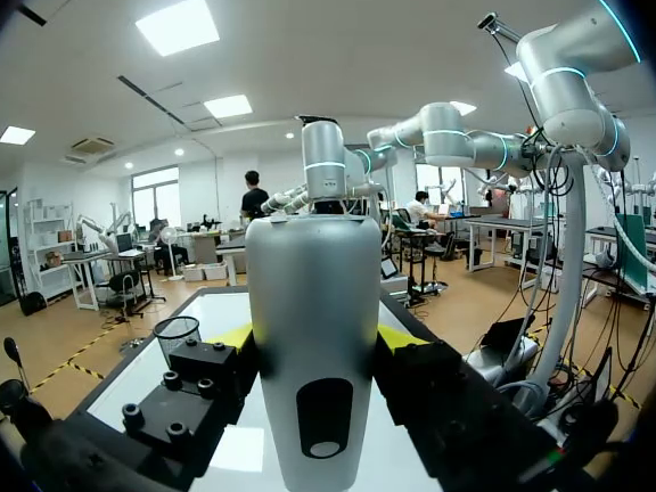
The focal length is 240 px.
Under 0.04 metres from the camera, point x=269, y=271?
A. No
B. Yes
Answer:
A
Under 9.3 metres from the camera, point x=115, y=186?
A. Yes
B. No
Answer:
A
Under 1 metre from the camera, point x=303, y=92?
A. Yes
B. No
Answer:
B
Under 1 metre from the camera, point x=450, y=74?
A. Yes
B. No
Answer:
B
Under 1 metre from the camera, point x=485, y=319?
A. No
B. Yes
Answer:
A
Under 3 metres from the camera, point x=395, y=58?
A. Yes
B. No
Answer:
A
